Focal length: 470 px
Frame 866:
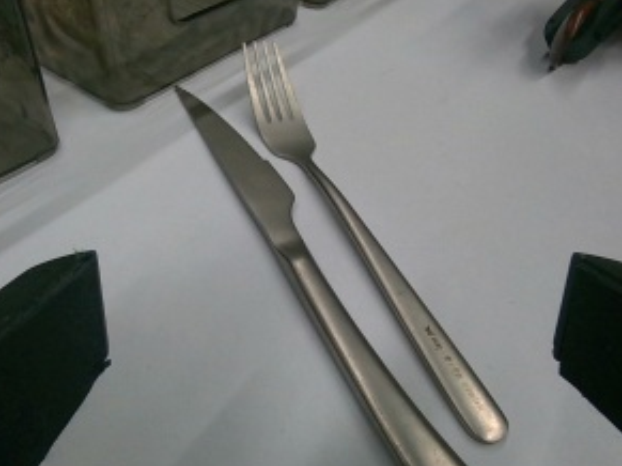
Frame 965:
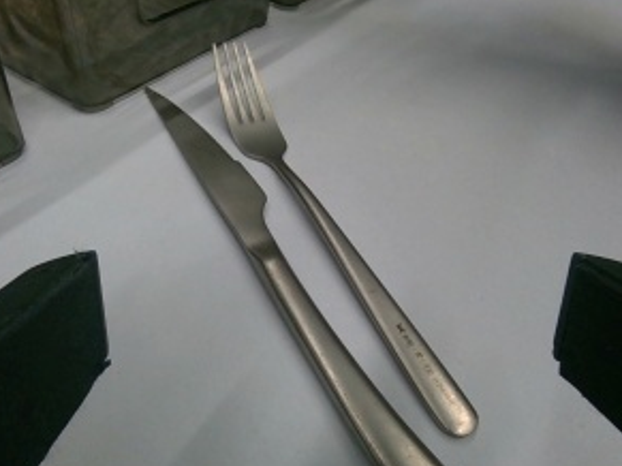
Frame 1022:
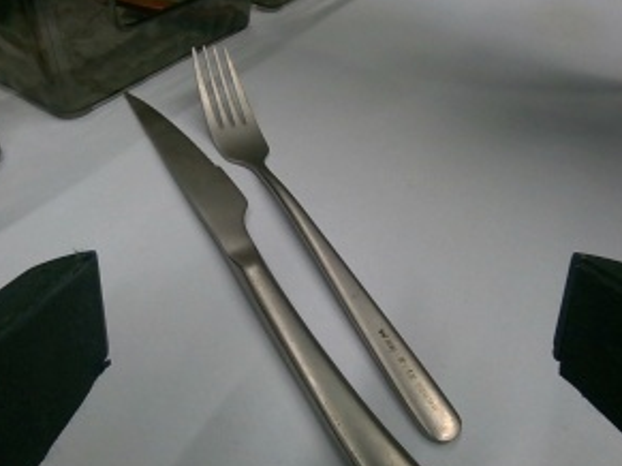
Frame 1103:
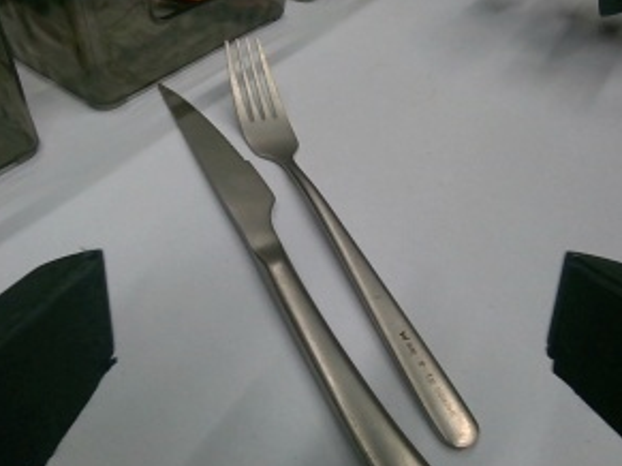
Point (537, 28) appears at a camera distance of 13.5 inches.
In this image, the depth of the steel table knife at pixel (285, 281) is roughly 6.5 inches.
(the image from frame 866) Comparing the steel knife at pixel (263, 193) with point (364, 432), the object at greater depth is the steel knife at pixel (263, 193).
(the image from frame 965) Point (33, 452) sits 2.4 inches from the camera.
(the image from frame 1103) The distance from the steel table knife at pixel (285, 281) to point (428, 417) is 2.5 inches.
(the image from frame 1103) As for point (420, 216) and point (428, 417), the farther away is point (420, 216).
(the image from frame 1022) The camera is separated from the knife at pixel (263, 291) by 6.3 inches.
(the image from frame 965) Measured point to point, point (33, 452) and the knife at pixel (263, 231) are 4.9 inches apart.
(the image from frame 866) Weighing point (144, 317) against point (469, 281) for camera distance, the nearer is point (144, 317).
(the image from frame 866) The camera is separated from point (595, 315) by 3.1 inches.
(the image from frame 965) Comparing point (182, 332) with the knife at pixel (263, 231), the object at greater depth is the knife at pixel (263, 231).
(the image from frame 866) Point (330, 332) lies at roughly 6.0 inches from the camera.
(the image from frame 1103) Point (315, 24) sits 11.9 inches from the camera.
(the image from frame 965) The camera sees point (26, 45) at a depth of 7.9 inches.
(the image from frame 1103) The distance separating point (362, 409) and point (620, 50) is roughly 13.4 inches.
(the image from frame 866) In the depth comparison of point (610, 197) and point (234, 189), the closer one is point (234, 189).
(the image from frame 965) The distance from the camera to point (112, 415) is 5.0 inches.
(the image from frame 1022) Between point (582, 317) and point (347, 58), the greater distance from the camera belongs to point (347, 58).
